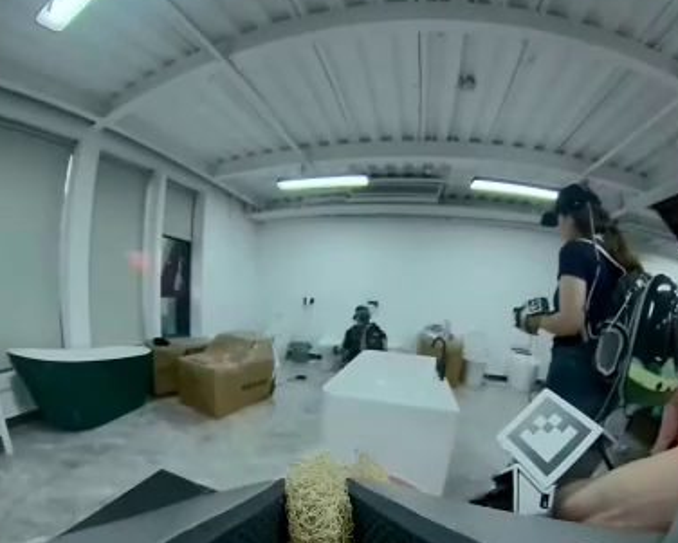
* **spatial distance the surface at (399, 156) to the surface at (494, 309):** 2.70 m.
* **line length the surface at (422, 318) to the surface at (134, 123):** 4.54 m.
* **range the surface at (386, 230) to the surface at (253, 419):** 3.55 m.
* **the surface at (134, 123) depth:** 2.39 m.
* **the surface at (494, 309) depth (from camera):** 4.04 m.
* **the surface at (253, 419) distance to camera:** 2.00 m.
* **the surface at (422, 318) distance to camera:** 4.26 m.
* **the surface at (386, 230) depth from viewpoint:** 4.59 m.
